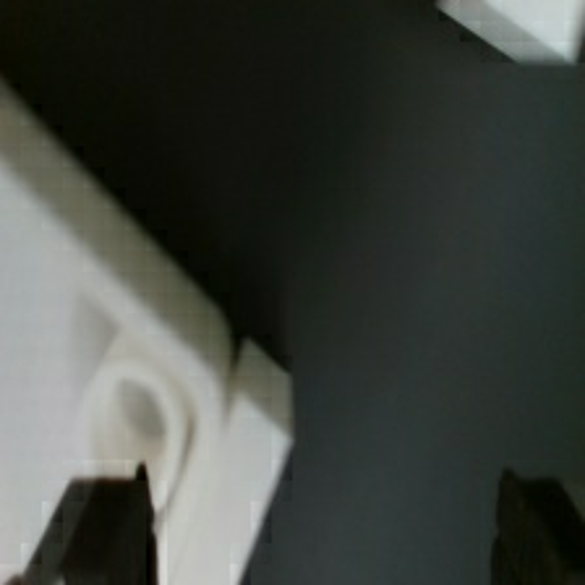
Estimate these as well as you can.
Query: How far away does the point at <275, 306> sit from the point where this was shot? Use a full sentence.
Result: In camera coordinates, the point at <275, 306> has a depth of 16.1 cm.
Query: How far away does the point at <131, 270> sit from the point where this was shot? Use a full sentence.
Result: In camera coordinates, the point at <131, 270> has a depth of 13.8 cm.
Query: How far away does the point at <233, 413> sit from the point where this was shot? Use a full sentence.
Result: In camera coordinates, the point at <233, 413> has a depth of 13.9 cm.
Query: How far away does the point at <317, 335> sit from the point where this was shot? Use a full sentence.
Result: In camera coordinates, the point at <317, 335> has a depth of 16.5 cm.
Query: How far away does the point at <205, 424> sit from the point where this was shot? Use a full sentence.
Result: In camera coordinates, the point at <205, 424> has a depth of 13.9 cm.
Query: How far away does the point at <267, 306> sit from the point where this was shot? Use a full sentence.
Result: In camera coordinates, the point at <267, 306> has a depth of 16.1 cm.
